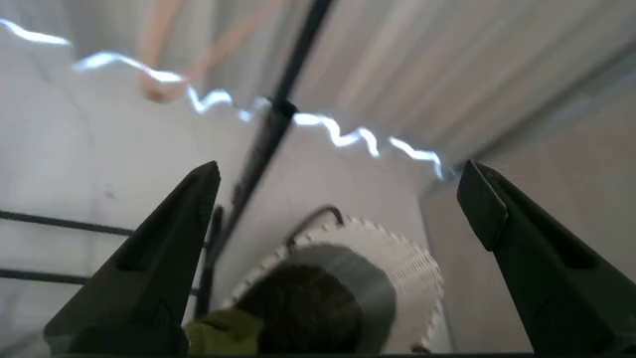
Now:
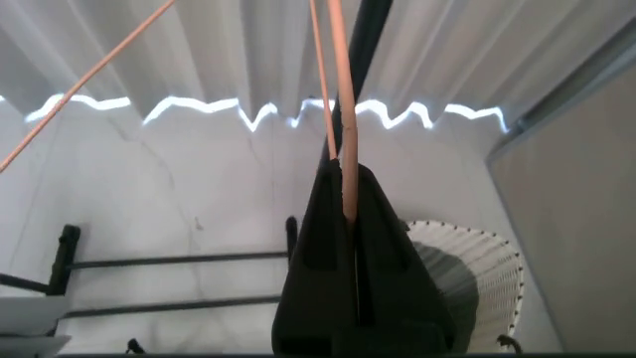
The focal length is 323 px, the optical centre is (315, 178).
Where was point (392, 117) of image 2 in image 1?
[340, 136]
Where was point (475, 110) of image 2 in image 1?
[415, 151]
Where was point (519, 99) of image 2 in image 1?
[455, 150]
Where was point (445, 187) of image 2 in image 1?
[379, 214]
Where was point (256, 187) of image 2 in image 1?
[188, 168]
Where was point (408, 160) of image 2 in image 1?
[349, 181]
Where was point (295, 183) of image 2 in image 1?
[232, 174]
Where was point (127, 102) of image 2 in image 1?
[61, 42]
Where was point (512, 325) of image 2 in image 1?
[426, 337]
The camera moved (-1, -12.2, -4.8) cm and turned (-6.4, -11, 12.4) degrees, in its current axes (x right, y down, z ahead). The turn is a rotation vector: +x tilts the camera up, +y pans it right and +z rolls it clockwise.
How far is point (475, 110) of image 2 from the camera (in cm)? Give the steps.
Same point in image 1: (415, 151)
Lens distortion: small
Corrected for the turn = (415, 151) rotated by (6.4, 11, -12.4) degrees = (477, 80)
Disparity in y = 80 − 110 = -30 px
Pixels from centre = 80 − 178 = -98 px
Depth = (focal length × move down − pixels from centre × move ahead) ÷ disparity = (323 × (-12.2) − (-98) × (-4.8)) ÷ (-30) = (-3940.6 − 470.4) ÷ (-30) = -4411 ÷ (-30) = 147.0 cm
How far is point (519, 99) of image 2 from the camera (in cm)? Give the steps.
Same point in image 1: (455, 150)
Lens distortion: small
Corrected for the turn = (455, 150) rotated by (6.4, 11, -12.4) degrees = (525, 67)
Disparity in y = 67 − 99 = -32 px
Pixels from centre = 67 − 178 = -111 px
Depth = (focal length × move down − pixels from centre × move ahead) ÷ disparity = (323 × (-12.2) − (-111) × (-4.8)) ÷ (-32) = (-3940.6 − 532.8) ÷ (-32) = -4473.4 ÷ (-32) = 139.8 cm
